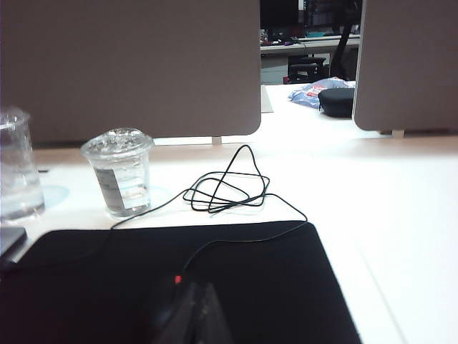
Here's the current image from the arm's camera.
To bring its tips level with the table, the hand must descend 0.177 m.
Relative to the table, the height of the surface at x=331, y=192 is 0.000 m.
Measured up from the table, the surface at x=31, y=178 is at 0.058 m.
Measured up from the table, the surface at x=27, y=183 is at 0.053 m.
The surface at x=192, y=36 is 0.228 m above the table.
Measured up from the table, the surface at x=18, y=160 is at 0.091 m.
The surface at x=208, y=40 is 0.220 m above the table.
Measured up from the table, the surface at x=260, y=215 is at 0.000 m.
